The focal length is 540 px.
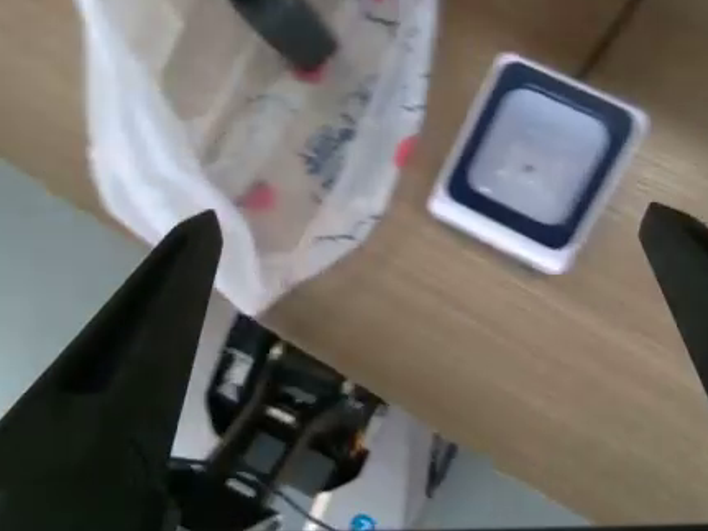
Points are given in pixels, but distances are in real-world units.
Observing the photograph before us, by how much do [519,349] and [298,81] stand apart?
238 mm

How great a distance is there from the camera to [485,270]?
343mm

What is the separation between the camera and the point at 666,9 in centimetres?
31.0

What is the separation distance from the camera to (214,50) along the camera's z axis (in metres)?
0.386

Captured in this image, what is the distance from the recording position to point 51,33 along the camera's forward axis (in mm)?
425

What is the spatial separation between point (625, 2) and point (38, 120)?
430 mm

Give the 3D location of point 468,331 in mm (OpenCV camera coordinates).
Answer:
(75, 42, 345)

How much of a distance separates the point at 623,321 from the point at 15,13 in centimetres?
50.3

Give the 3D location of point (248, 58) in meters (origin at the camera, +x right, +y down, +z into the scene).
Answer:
(-0.075, -0.149, 0.387)

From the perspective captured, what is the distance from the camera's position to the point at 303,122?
0.378 m

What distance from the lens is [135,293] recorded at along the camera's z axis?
0.328ft

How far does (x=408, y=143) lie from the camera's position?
0.353m

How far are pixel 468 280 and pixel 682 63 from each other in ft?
0.603

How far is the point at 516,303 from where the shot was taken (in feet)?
1.107

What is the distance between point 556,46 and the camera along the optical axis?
32.8 centimetres

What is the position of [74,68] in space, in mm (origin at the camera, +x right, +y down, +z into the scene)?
(-213, -151, 420)

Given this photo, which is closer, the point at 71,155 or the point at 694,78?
the point at 694,78

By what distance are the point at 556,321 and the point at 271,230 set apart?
0.198 metres
